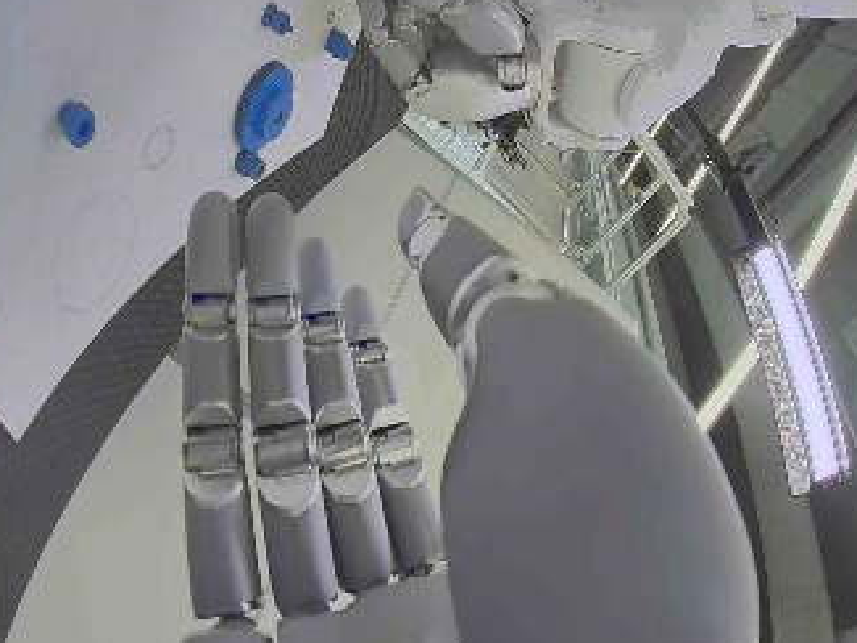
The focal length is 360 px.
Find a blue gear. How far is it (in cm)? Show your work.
Position in the image: (272, 101)
Edges: (258, 150), (267, 63)
Size in the image = √((267 - 258)² + (150 - 63)²) = 87 px
Actual size ≈ 5.6 cm
Depth = focal length × actual size / size in the image = 360 × 5.6 / 87 = 23.2 cm
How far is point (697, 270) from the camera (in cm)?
260.2
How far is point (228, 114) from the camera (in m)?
0.205
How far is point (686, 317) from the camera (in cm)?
252.4
